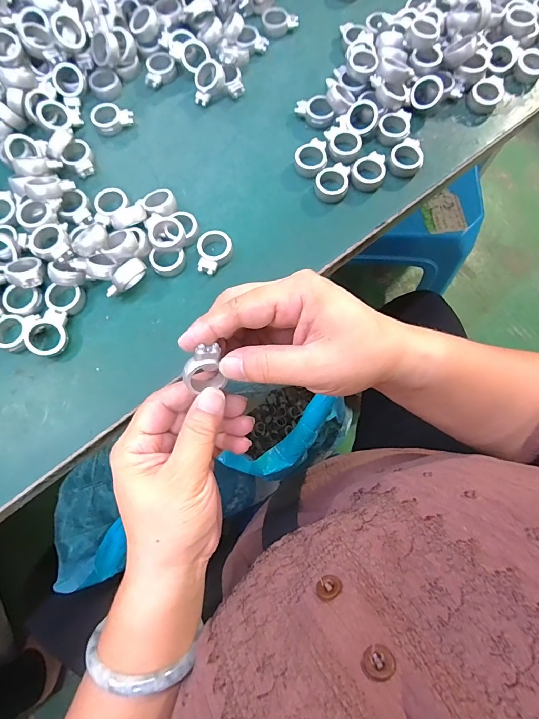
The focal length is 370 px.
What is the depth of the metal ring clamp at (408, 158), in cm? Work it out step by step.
Opposite edges: (407, 138), (407, 178)
True size: about 3.3 cm
Size in pixels = 178 - 138 = 40 px
Distance = focal length * true size / size in pixels = 370 * 3.3 / 40 = 30.5 cm
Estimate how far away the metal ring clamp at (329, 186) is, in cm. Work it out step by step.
Opposite edges: (335, 163), (335, 203)
True size: about 3.2 cm
Size in pixels = 203 - 163 = 40 px
Distance = focal length * true size / size in pixels = 370 * 3.2 / 40 = 29.6 cm
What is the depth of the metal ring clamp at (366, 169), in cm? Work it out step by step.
Opposite edges: (373, 151), (373, 192)
True size: about 3.2 cm
Size in pixels = 192 - 151 = 41 px
Distance = focal length * true size / size in pixels = 370 * 3.2 / 41 = 28.9 cm
